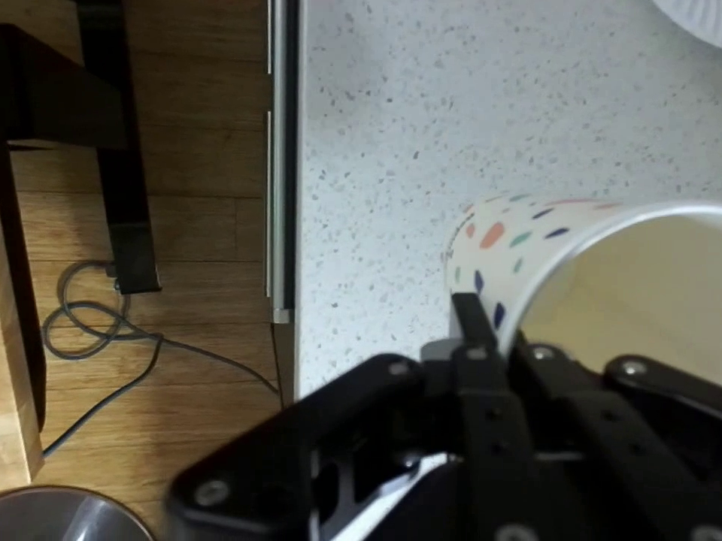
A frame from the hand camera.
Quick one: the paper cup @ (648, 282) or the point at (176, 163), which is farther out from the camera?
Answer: the point at (176, 163)
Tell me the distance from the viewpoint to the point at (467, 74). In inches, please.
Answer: 11.1 inches
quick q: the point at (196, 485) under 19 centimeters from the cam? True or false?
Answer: true
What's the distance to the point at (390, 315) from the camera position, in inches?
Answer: 11.7 inches
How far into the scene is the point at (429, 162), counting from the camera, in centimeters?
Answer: 28.6 centimeters
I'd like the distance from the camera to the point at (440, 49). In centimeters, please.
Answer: 27.7 centimeters
